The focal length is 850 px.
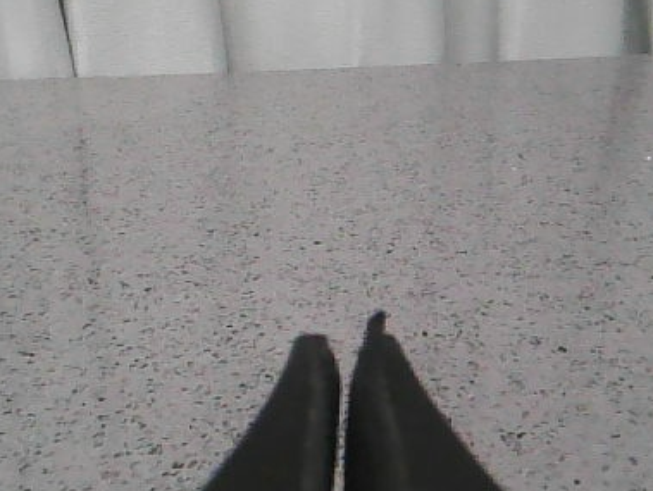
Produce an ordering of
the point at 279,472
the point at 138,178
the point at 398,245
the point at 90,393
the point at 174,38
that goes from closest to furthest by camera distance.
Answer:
the point at 279,472 < the point at 90,393 < the point at 398,245 < the point at 138,178 < the point at 174,38

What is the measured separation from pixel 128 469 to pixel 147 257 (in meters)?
0.124

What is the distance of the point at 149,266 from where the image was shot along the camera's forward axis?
34.7cm

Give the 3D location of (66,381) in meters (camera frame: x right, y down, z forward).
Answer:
(-0.083, 0.043, 0.280)

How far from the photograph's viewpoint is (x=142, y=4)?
0.562 metres

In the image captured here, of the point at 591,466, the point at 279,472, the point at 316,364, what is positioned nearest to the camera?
the point at 279,472

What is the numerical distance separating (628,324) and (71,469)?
0.608 feet

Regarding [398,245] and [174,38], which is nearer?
[398,245]

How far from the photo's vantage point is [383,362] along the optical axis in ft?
0.342

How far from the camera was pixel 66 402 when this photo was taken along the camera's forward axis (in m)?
0.272

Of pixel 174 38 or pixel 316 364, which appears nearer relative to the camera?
pixel 316 364

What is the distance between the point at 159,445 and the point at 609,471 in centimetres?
12.5

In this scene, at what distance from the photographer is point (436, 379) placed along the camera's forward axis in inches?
10.80

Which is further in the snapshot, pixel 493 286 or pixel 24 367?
pixel 493 286

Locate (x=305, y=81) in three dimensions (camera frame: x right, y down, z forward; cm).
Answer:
(-1.4, -11.0, 56.2)

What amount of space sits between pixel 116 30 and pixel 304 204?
0.255 m

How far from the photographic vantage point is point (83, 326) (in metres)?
0.309

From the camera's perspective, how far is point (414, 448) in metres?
0.086

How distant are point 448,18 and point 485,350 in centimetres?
37.3

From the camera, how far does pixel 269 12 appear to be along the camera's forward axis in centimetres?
59.9

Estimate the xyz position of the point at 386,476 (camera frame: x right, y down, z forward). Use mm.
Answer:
(6, 21, 82)

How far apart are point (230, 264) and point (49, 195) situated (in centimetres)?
12.1

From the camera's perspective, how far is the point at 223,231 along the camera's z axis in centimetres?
37.1
